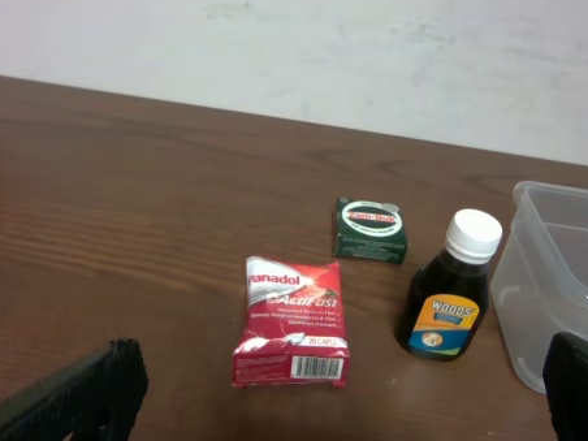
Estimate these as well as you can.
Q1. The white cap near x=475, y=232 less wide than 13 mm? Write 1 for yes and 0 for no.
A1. 0

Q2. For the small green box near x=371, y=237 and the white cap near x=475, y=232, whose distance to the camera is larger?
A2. small green box

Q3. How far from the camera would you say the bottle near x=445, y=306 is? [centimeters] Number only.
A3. 26.6

